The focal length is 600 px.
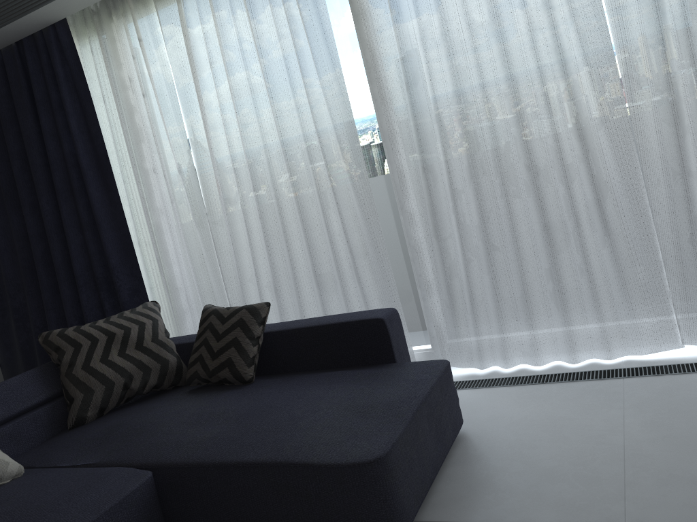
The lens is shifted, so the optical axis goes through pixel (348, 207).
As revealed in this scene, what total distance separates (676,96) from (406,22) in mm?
1267

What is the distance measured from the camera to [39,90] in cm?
403

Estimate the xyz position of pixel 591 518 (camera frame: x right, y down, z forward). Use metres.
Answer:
(0.69, 0.89, 1.71)

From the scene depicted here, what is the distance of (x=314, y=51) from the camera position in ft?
10.7

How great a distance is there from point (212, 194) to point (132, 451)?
5.78 feet

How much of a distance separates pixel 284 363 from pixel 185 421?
1.94 feet

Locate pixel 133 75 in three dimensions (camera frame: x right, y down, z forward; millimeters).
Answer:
(-1362, -838, 3802)

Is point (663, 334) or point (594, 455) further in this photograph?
point (663, 334)

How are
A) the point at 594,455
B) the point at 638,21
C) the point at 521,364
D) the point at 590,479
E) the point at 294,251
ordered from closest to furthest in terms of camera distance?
the point at 590,479
the point at 594,455
the point at 638,21
the point at 521,364
the point at 294,251

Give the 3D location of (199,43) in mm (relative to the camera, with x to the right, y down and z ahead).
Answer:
(-886, -976, 3583)

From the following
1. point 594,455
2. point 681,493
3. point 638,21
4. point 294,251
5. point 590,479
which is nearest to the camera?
point 681,493

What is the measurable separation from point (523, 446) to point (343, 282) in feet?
4.65

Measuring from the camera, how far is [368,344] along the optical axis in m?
2.64

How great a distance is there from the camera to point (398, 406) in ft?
6.83

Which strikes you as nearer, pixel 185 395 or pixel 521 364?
pixel 185 395

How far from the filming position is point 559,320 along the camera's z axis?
2870 millimetres

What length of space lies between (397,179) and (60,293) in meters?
2.66

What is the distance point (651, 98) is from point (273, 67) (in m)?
1.93

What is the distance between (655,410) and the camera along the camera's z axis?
2247 mm

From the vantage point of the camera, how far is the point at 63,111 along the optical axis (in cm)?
403

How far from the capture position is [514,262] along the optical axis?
2927mm

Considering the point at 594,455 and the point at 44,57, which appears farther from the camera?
the point at 44,57

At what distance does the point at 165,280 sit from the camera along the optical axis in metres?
3.87
